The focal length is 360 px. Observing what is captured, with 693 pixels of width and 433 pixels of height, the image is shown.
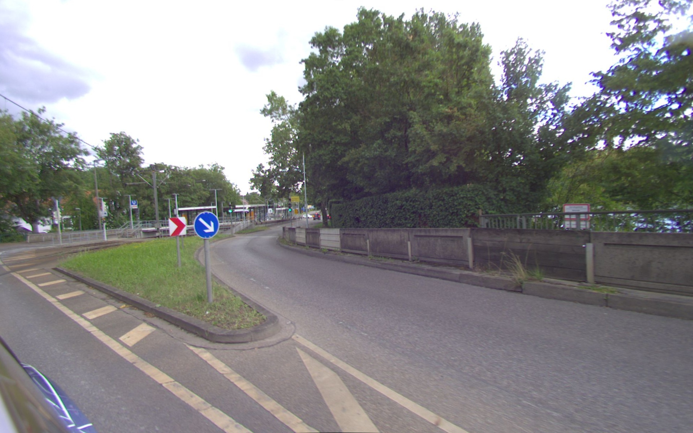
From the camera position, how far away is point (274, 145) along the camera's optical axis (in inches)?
1473

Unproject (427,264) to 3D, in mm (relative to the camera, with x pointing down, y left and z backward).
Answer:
(1280, -2310, -9600)

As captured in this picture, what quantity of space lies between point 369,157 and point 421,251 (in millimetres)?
4629

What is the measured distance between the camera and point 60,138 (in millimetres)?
44201

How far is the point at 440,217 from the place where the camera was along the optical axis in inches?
439

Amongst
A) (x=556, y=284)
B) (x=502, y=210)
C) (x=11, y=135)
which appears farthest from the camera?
(x=11, y=135)

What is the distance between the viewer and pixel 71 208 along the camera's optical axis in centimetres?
5221

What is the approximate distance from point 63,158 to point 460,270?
48.9 meters

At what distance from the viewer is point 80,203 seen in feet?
148

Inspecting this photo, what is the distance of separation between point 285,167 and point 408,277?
28656mm

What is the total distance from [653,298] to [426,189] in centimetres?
854

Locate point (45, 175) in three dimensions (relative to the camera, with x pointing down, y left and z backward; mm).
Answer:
(-4416, 33499, -40826)

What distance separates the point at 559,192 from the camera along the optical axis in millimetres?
10538

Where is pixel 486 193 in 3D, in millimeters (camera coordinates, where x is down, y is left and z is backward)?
(-595, -4078, -10128)

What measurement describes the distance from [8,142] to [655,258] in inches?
1991

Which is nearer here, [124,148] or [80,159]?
[80,159]

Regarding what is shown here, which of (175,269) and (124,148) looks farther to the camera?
(124,148)

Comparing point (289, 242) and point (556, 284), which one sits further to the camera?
point (289, 242)

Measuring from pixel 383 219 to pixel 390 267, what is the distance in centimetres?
384

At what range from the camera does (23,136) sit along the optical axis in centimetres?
4002

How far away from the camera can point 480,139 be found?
403 inches

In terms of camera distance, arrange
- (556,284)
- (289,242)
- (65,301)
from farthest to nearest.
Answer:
(289,242), (65,301), (556,284)

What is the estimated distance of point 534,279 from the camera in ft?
22.5
